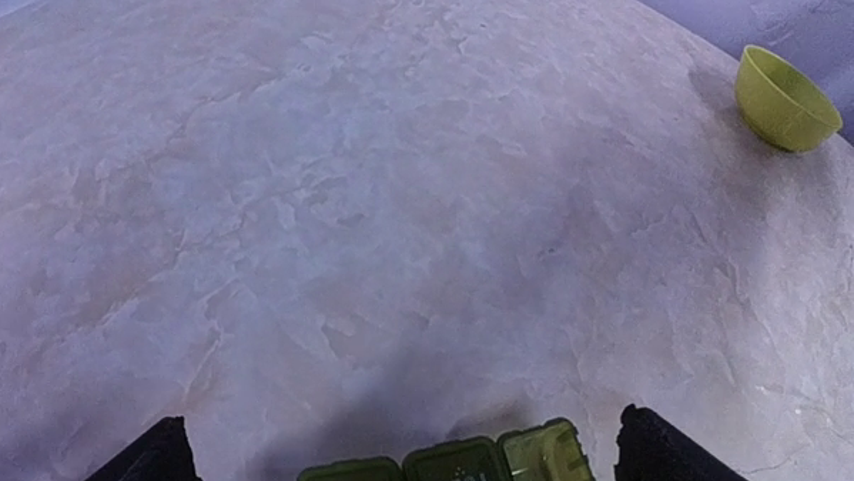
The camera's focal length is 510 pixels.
the lime-green bowl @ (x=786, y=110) offset from the jaw tips along pointing direction	25 cm
the lime-green bowl left-right relation to gripper	right
